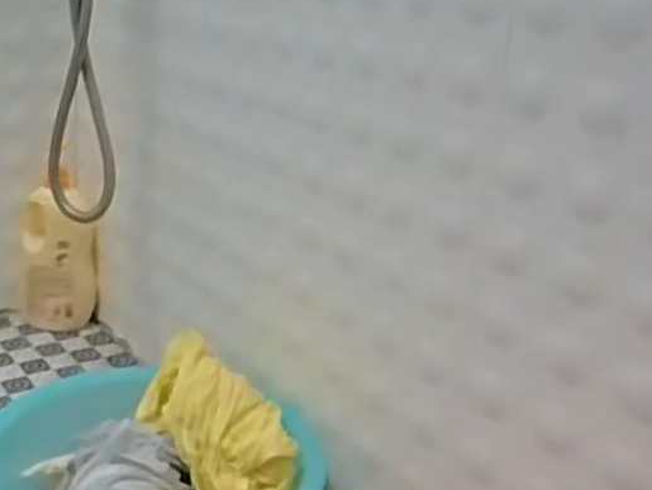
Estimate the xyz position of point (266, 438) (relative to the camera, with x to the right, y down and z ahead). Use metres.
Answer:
(-0.054, 0.171, 0.810)

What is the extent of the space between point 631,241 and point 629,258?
0.040 ft

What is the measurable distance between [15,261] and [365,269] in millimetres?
649

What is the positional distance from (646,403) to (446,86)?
0.257m

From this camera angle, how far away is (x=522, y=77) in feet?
2.063

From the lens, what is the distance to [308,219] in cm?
84.3

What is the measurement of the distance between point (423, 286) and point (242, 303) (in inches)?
10.28

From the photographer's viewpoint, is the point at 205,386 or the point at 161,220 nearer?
the point at 205,386

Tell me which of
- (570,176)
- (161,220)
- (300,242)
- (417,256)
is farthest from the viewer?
(161,220)

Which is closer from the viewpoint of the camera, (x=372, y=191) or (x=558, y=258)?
(x=558, y=258)

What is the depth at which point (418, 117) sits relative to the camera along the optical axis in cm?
71.3

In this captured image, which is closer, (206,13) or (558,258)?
(558,258)

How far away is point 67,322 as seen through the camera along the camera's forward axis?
120.4cm

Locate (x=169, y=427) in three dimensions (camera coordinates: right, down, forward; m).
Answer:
(-0.154, 0.177, 0.880)

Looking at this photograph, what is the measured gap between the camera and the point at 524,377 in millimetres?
684

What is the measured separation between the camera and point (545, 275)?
65.4 cm

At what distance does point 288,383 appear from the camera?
92.1cm

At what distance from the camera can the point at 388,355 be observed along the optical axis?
0.805 meters

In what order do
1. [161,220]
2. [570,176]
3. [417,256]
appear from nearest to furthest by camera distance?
[570,176] → [417,256] → [161,220]

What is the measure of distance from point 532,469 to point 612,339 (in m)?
0.130

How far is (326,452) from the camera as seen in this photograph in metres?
0.900

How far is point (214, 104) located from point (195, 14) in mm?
95

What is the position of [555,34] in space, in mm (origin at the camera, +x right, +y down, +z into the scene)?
(148, -138, 598)
